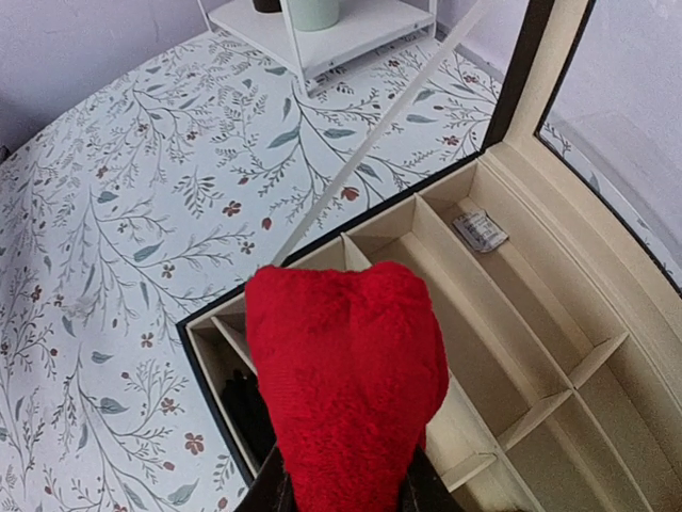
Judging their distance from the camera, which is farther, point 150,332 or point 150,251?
point 150,251

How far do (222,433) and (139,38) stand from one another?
60.5cm

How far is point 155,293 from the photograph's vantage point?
0.921ft

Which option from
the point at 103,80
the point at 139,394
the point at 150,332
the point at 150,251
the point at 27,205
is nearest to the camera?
the point at 139,394

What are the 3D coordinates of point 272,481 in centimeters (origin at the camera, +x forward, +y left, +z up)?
(6.5, 1.5, -4.8)

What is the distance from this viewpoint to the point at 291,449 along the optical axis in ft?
0.217

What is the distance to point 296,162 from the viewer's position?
32.9 centimetres

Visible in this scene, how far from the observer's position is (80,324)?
0.898 feet

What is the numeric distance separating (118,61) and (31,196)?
0.275 meters

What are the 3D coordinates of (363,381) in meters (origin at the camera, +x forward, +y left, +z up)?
(0.069, -0.004, -0.025)

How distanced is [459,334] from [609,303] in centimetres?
10.6

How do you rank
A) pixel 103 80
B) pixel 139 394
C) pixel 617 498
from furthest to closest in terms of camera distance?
pixel 103 80 → pixel 139 394 → pixel 617 498

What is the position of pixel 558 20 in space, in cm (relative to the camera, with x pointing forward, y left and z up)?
(15.2, -12.3, 13.2)

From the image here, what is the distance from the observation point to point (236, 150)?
34.7 cm

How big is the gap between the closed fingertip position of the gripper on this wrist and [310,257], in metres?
0.143

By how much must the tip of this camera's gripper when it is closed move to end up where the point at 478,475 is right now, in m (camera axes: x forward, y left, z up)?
(0.101, -0.087, -0.091)

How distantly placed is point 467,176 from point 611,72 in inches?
7.64

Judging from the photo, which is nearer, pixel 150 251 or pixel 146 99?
pixel 150 251

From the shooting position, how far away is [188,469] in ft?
0.697

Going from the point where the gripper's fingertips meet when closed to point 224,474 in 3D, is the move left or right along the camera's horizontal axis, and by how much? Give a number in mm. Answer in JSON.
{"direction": "left", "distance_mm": 83}

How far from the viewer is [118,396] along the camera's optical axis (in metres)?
0.241

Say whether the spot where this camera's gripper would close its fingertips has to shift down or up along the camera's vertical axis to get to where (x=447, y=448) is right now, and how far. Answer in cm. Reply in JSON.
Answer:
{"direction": "down", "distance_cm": 7.4}

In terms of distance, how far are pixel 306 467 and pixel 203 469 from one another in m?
0.207

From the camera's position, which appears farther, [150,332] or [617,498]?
[150,332]

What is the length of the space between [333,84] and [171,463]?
39.8 centimetres

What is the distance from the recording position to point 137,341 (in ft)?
0.858

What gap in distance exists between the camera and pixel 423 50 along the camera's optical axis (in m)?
0.401
